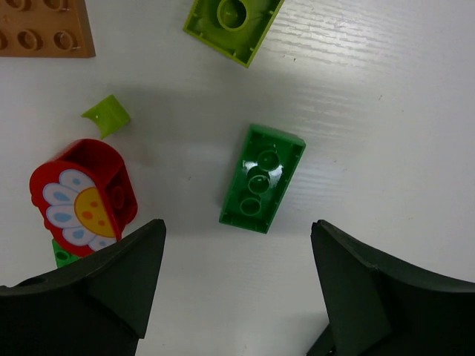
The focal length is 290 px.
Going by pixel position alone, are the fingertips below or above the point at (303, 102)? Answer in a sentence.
The fingertips appear below the point at (303, 102) in the shot.
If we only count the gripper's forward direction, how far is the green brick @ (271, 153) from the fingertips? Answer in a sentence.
For the fingertips to be even with the green brick @ (271, 153), the arm must advance 3.6 centimeters.
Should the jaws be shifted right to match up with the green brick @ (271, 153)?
Yes.
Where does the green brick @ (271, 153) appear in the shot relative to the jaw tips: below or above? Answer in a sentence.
The green brick @ (271, 153) appears above the jaw tips in the shot.
